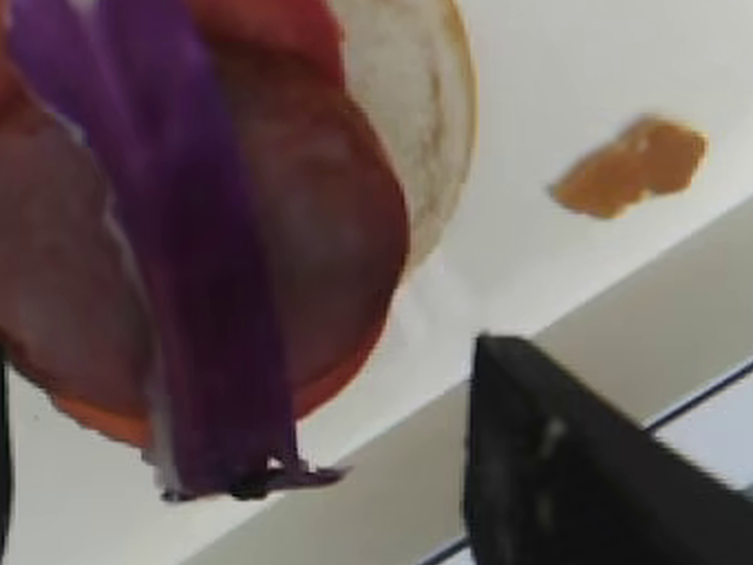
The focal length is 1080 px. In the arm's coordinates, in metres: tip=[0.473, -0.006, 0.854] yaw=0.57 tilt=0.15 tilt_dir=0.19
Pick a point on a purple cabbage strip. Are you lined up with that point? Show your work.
Purple cabbage strip: at (111, 58)
Going straight down, the gripper lands at: (215, 311)
Gap right in the picture ≈ -0.012 m
Gap up in the picture ≈ 0.035 m
Picture right, in the arm's axes = (cos(yaw), sin(yaw)) = (cos(0.57), sin(0.57)) = (0.842, 0.540)
Picture up, in the arm's axes = (-sin(yaw), cos(yaw)) = (-0.540, 0.842)
Move = gap right * picture right + gap up * picture up = -0.012 * (0.842, 0.540) + 0.035 * (-0.540, 0.842) = (-0.029, 0.023) m
New position = tip + move = (0.473, -0.006) + (-0.029, 0.023) = (0.444, 0.017) m
Distance to move = sqrt((-0.029)^2 + 0.023^2) = 0.037 m
Lined up (within 0.02 m)? 0.037 >= 0.02, so no
